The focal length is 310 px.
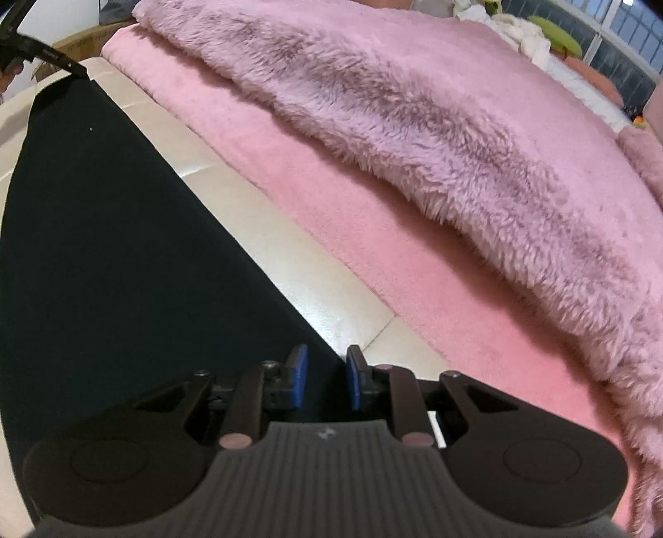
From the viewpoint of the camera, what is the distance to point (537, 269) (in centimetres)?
17.7

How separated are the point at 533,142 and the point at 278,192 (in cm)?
21.3

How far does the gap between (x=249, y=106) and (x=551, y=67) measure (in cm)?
183.3

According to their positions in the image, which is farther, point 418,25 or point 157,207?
point 418,25

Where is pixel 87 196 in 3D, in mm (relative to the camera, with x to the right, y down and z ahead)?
(-179, -61, 172)

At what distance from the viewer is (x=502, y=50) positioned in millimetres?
927

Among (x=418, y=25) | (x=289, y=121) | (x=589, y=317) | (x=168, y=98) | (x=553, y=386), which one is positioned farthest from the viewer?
(x=418, y=25)

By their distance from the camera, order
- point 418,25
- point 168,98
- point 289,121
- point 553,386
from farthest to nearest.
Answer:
point 418,25 → point 168,98 → point 289,121 → point 553,386

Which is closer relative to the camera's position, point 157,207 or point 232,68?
point 157,207

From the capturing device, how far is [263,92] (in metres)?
0.265

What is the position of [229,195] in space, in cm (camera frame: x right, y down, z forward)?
(-8.0, -6.7, 23.5)

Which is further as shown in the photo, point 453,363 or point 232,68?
point 232,68

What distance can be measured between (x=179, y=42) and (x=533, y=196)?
0.463 meters

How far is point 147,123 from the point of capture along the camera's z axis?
0.275m

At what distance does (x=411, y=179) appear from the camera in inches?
8.25

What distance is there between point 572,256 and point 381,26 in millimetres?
561

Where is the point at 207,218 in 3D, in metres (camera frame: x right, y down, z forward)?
(-0.082, -0.041, 0.196)

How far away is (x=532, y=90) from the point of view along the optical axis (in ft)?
1.751

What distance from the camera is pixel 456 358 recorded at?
198mm

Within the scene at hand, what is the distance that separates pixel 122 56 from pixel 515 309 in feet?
2.306

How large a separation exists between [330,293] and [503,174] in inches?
5.90

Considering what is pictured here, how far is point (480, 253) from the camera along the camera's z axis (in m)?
0.204

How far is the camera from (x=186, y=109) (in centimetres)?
29.2
